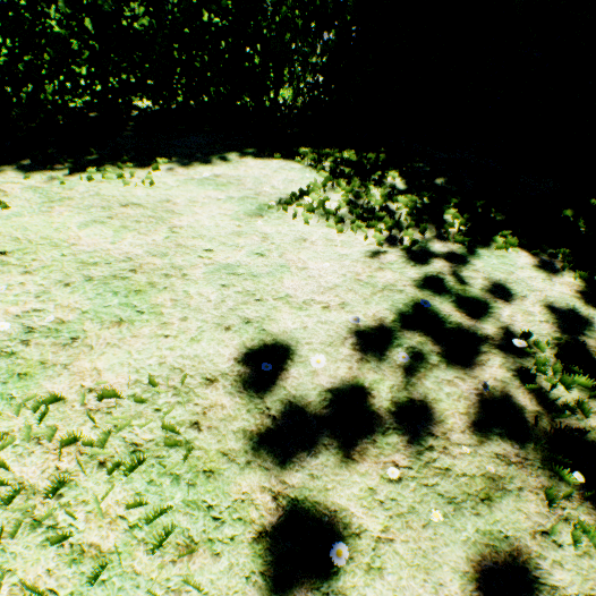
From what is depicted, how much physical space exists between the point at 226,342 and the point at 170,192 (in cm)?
250

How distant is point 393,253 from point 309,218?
0.96 metres

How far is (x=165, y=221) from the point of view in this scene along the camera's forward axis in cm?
354

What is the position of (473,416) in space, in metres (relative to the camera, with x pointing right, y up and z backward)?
(0.99, -0.67, -2.04)

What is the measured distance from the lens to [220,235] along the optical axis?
3424 millimetres

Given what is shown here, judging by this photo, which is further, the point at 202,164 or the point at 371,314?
the point at 202,164

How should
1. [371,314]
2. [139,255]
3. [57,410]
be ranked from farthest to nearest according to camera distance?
[139,255] → [371,314] → [57,410]

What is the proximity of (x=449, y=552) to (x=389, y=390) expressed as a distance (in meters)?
0.84

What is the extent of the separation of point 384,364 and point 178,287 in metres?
1.59

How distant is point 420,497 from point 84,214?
3.64 metres

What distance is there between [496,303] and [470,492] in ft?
5.65

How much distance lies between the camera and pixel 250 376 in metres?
2.15

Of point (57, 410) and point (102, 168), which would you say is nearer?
point (57, 410)

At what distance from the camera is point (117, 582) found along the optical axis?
1.35 metres

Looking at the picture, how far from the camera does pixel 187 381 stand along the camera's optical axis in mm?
2095

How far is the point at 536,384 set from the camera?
85.9 inches

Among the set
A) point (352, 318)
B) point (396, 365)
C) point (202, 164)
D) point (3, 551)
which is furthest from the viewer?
point (202, 164)

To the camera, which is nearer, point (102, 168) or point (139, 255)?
point (139, 255)

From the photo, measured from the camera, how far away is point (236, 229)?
3.55 m

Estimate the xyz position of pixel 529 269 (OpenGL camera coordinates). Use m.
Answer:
(2.17, 0.26, -3.48)

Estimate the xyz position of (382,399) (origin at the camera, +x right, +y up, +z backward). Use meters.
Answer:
(0.49, -0.59, -2.10)

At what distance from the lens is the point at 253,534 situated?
1.51 meters

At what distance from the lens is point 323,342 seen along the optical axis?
7.89 ft
